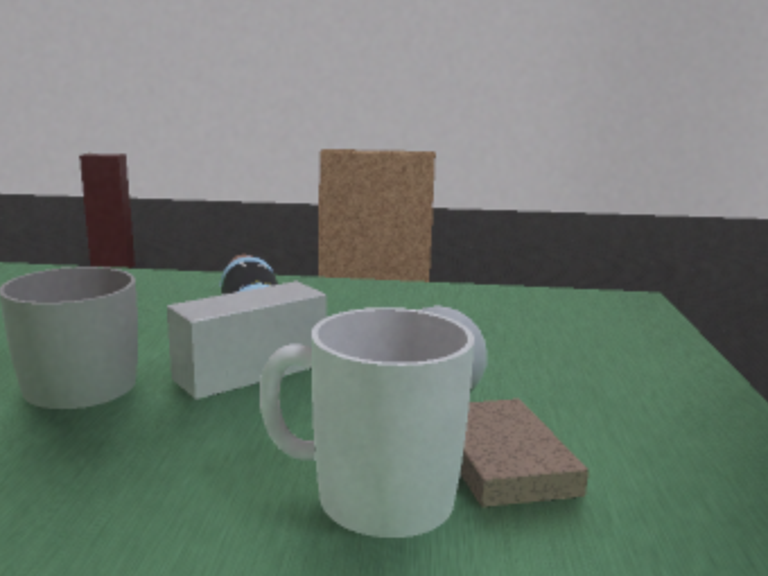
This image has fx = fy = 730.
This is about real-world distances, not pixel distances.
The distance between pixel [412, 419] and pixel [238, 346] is 0.191 metres.
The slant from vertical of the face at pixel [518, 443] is 90 degrees.
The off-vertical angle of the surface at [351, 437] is 2 degrees.
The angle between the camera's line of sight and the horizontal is 17 degrees.
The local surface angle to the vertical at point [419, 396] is 1 degree.
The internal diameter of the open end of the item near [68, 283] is 0.077 metres.
